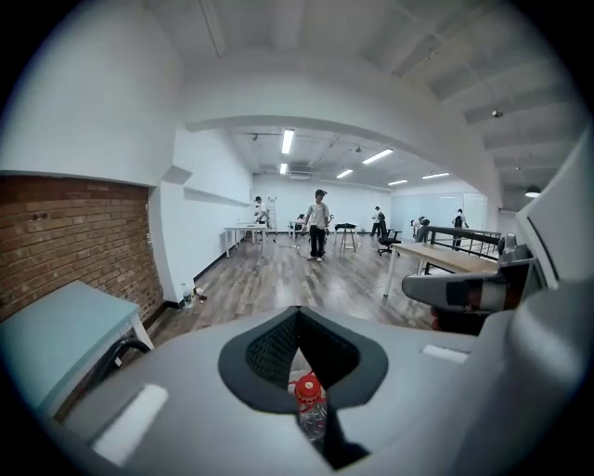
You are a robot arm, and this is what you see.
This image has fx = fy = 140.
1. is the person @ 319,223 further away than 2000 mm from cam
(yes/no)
yes
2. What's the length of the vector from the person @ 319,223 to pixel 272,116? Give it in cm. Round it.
224 cm
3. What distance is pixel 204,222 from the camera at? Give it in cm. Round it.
228 cm
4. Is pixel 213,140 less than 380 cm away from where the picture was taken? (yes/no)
yes
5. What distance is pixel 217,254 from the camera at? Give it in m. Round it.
2.85 m
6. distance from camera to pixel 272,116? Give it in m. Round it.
1.14 m
